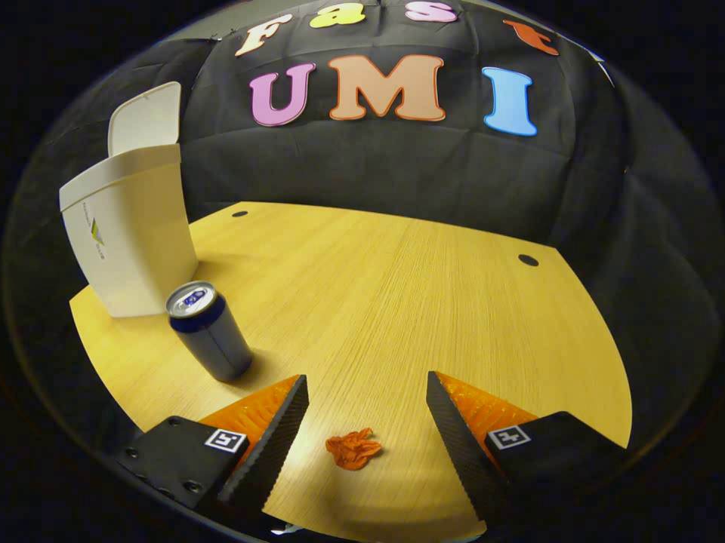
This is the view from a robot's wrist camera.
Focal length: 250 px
Q1. What's the distance from my viewpoint to the spot at (x=288, y=354)?
A1. around 0.244 metres

Q2. At what distance from the camera does the spot at (x=386, y=437) appear?
A2. around 0.163 metres

Q3. Depth of the spot at (x=393, y=216) from the viewer?
A3. around 0.681 metres

Q4. In terms of depth, which comes first from the camera: the spot at (x=498, y=390) or the spot at (x=322, y=293)?
A4. the spot at (x=498, y=390)

Q5. Does the spot at (x=387, y=354) appear deeper in the image than the spot at (x=531, y=199)? Return a boolean.
A5. false

